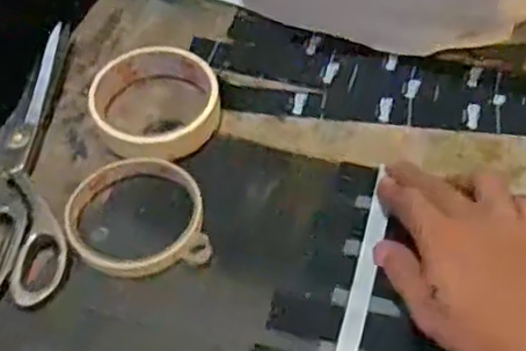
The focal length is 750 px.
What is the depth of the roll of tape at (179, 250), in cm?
47.9
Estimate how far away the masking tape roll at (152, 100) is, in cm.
52.8
